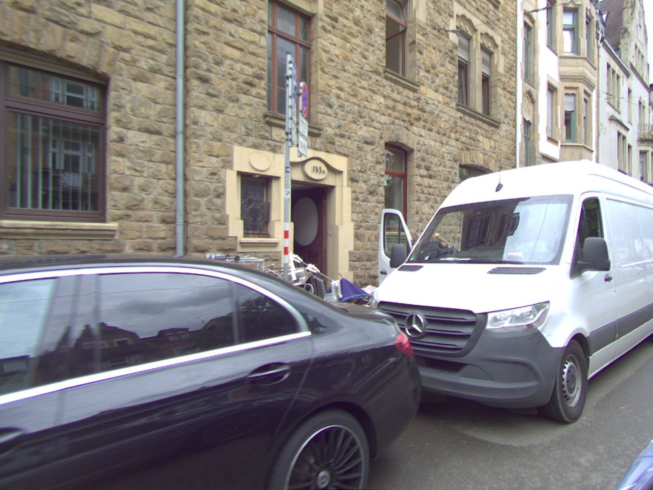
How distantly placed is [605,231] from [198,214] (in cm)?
519

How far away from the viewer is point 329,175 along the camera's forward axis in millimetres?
7850

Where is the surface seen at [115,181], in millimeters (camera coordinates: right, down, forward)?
(-2776, -808, 5421)

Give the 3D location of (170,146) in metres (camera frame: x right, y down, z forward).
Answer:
(-2.25, -1.37, 5.92)

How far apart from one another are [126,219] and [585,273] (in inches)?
217

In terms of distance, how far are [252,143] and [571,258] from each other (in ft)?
15.9

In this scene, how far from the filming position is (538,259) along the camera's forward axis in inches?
143

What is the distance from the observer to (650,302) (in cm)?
536

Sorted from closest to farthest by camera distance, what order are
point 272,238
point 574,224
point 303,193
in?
1. point 574,224
2. point 272,238
3. point 303,193

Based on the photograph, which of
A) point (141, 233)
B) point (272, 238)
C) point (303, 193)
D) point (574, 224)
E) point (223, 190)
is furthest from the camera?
point (303, 193)

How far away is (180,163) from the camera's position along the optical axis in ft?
19.3

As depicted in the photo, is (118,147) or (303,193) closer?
(118,147)

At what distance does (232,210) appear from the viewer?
6.38 m

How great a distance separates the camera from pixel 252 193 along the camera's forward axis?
22.2ft

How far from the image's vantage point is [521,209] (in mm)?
5181

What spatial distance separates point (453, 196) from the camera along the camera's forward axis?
520 cm

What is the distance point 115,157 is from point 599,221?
594 cm

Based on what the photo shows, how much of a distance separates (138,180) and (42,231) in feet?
4.24

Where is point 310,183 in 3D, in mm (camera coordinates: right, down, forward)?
(-302, -1147, 7815)

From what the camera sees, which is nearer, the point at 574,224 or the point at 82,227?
the point at 574,224

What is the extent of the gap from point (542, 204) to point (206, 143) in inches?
185

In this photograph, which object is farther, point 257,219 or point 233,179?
point 257,219

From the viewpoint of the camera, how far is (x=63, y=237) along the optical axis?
16.7 ft
